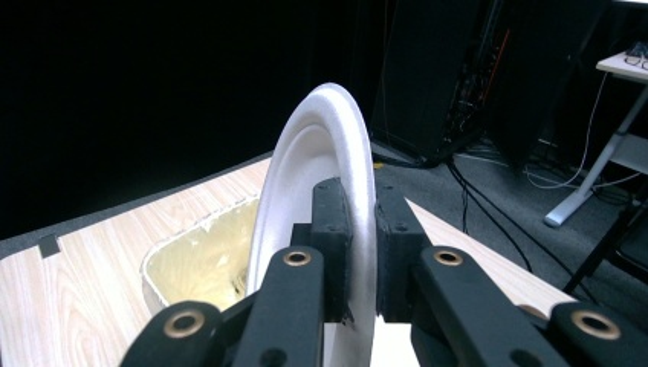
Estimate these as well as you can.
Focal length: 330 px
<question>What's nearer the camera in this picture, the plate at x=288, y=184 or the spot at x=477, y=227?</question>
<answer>Going with the plate at x=288, y=184.</answer>
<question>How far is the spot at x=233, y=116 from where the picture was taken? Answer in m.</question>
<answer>About 1.431 metres.</answer>
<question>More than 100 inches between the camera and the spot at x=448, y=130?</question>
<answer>no</answer>
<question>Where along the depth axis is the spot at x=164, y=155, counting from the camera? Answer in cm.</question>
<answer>126.2 centimetres or so.</answer>
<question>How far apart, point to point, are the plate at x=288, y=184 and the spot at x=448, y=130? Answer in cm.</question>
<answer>It comes to 190.2 centimetres.</answer>
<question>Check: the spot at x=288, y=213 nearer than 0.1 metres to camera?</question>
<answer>no</answer>
